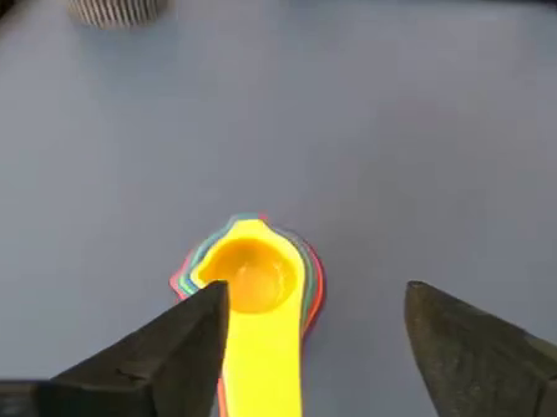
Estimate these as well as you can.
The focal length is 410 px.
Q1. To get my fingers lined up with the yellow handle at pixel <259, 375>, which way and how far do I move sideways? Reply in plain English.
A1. It's 2.1 cm left.

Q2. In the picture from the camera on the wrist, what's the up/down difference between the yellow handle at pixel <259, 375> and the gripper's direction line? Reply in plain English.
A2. Jog 7.9 cm down.

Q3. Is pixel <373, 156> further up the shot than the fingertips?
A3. Yes.

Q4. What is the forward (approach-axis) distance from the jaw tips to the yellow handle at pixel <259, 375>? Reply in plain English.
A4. 6.4 cm or so.

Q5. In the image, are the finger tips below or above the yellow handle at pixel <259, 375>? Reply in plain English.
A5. In the image, the finger tips are above the yellow handle at pixel <259, 375>.

